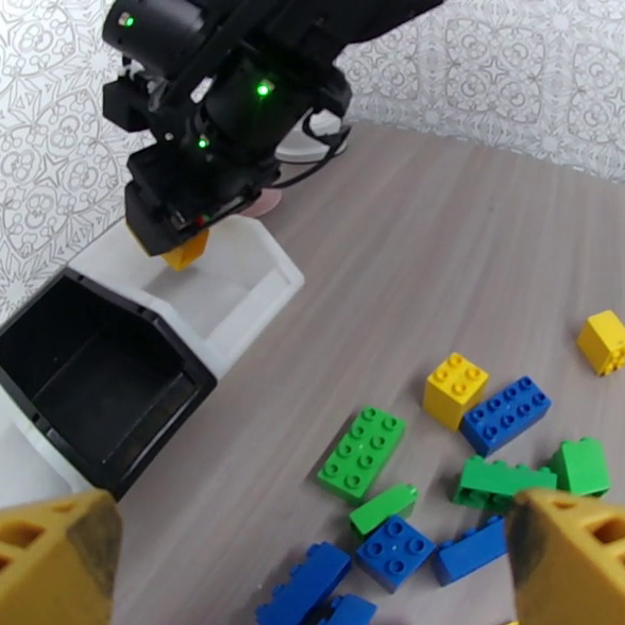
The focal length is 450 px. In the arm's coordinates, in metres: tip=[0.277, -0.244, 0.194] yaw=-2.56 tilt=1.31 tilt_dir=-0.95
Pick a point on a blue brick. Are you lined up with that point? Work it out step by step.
Blue brick: pixel (314, 577)
Going straight down, the gripper lands at: (344, 611)
Gap right in the image ≈ -0.017 m
Gap up in the image ≈ 0.022 m
Image right, in the arm's axes = (cos(yaw), sin(yaw)) = (cos(-2.56), sin(-2.56)) = (-0.836, -0.549)
Image up, in the arm's axes = (-sin(yaw), cos(yaw)) = (0.549, -0.836)
Move = gap right · image right + gap up · image up = -0.017 · (-0.836, -0.549) + 0.022 · (0.549, -0.836) = (0.026, -0.009) m
Target = tip + move = (0.277, -0.244) + (0.026, -0.009) = (0.303, -0.253) m
Distance to move = √(0.026² + (-0.009)²) = 0.028 m
Lined up (within 0.02 m)? 0.028 ≥ 0.02, so no
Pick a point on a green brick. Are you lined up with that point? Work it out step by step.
Green brick: pixel (369, 442)
Going straight down, the gripper lands at: (344, 611)
Gap right in the image ≈ 0.020 m
Gap up in the image ≈ 0.114 m
Image right, in the arm's axes = (cos(yaw), sin(yaw)) = (cos(-2.56), sin(-2.56)) = (-0.836, -0.549)
Image up, in the arm's axes = (-sin(yaw), cos(yaw)) = (0.549, -0.836)
Move = gap right · image right + gap up · image up = 0.020 · (-0.836, -0.549) + 0.114 · (0.549, -0.836) = (0.046, -0.106) m
Target = tip + move = (0.277, -0.244) + (0.046, -0.106) = (0.323, -0.350) m
Distance to move = √(0.046² + (-0.106)²) = 0.116 m
Lined up (within 0.02 m)? 0.116 ≥ 0.02, so no
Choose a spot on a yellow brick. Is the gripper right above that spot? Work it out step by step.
Yellow brick: pixel (455, 385)
Going straight down, the gripper lands at: (344, 611)
Gap right in the image ≈ 0.080 m
Gap up in the image ≈ 0.136 m
Image right, in the arm's axes = (cos(yaw), sin(yaw)) = (cos(-2.56), sin(-2.56)) = (-0.836, -0.549)
Image up, in the arm's axes = (-sin(yaw), cos(yaw)) = (0.549, -0.836)
Move = gap right · image right + gap up · image up = 0.080 · (-0.836, -0.549) + 0.136 · (0.549, -0.836) = (0.008, -0.158) m
Target = tip + move = (0.277, -0.244) + (0.008, -0.158) = (0.285, -0.402) m
Distance to move = √(0.008² + (-0.158)²) = 0.158 m
Lined up (within 0.02 m)? 0.158 ≥ 0.02, so no
